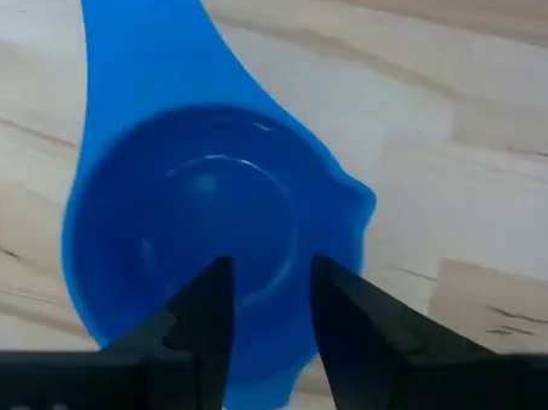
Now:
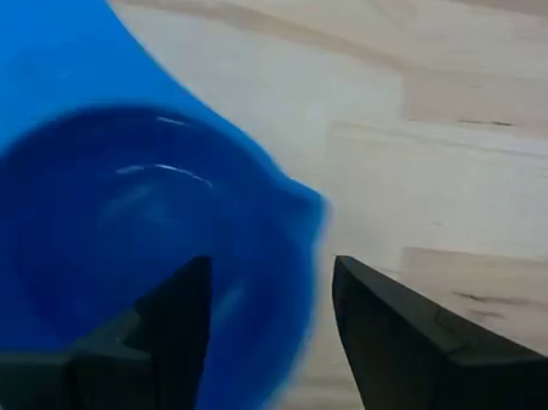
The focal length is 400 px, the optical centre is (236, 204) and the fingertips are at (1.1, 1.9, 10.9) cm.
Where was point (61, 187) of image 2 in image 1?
[157, 171]
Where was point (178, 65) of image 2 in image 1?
[265, 79]
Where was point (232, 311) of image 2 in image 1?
[277, 289]
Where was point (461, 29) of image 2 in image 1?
[513, 66]
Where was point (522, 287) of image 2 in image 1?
out of view
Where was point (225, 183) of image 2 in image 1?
[290, 179]
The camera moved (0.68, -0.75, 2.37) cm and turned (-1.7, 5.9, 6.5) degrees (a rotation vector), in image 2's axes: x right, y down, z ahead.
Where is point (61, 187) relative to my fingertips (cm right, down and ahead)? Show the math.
Same point in image 1: (157, 171)
Lens distortion: small
Corrected for the turn = (157, 171) rotated by (1.7, -5.9, -6.5) degrees = (109, 170)
Parallax in x = 109 − 61 = 48 px
Pixels from centre = 109 − 236 = -127 px
Depth = (focal length × move right − pixels from centre × move ahead) / parallax = (400 × 0.68 − (-127) × 2.37) / 48 = (272 − (-300.99)) / 48 = 572.99 / 48 = 11.9 cm
Right of the camera = (x − centre x) × depth / focal length = (61 − 236) × 11.9 / 400 = -5.2 cm
Down from the camera = (y − centre y) × depth / focal length = (187 − 204) × 11.9 / 400 = -0.5 cm
From the fingertips = (right, down, depth) − fingertips = (-5.2, -0.5, 11.9) − (1.1, 1.9, 10.9) = (-6.3, -2.4, 1.0) cm
If I closed now, would that point be between the fingertips? no
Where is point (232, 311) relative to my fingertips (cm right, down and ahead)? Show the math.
Same point in image 1: (277, 289)
Lens distortion: small
Corrected for the turn = (277, 289) rotated by (1.7, -5.9, -6.5) degrees = (244, 273)
Parallax in y = 273 − 311 = -38 px
Pixels from centre = 273 − 204 = 69 px
Depth = (focal length × move down − pixels from centre × move ahead) / parallax = (400 × (-0.75) − 69 × 2.37) / (-38) = (-300 − 163.53) / (-38) = -463.53 / (-38) = 12.2 cm
Right of the camera = (x − centre x) × depth / focal length = (232 − 236) × 12.2 / 400 = -0.1 cm
Down from the camera = (y − centre y) × depth / focal length = (311 − 204) × 12.2 / 400 = 3.3 cm
From the fingertips = (right, down, depth) − fingertips = (-0.1, 3.3, 12.2) − (1.1, 1.9, 10.9) = (-1.2, 1.4, 1.3) cm
If I closed now, would that point be between the fingertips? maybe
